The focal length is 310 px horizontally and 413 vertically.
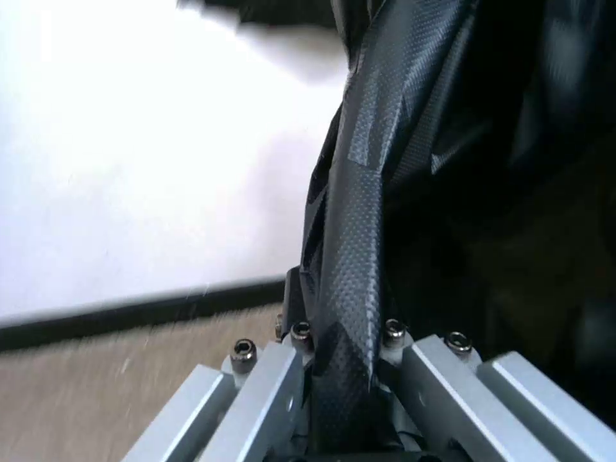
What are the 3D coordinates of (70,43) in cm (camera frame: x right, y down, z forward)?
(-24.9, -15.1, 32.6)

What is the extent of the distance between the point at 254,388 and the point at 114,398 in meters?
0.52

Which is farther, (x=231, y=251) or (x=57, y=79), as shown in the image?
(x=231, y=251)

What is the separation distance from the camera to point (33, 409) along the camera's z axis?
0.46 m

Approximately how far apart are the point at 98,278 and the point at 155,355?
0.13m

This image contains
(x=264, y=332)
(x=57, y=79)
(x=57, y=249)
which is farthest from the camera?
(x=264, y=332)

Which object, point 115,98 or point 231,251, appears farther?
point 231,251

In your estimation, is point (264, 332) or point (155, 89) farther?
point (264, 332)

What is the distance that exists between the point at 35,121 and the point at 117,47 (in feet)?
0.39

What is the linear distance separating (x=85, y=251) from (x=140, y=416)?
203mm

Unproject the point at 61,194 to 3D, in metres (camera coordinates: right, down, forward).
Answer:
(-0.319, -0.039, 0.403)

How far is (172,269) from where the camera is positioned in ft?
1.70

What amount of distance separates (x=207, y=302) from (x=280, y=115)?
0.29 metres

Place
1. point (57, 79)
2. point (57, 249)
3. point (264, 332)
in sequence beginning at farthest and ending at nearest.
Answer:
point (264, 332) → point (57, 249) → point (57, 79)

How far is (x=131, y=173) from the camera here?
0.42 metres

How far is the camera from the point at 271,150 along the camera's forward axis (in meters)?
0.47

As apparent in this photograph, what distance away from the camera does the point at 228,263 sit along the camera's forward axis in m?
0.55

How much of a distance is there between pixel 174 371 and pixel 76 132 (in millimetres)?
308

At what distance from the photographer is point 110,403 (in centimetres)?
47.7

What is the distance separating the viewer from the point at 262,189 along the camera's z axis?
498mm

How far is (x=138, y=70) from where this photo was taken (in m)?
0.36

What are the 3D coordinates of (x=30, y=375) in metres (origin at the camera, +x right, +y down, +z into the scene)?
(-0.431, 0.165, 0.483)

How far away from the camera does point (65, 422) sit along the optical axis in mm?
453
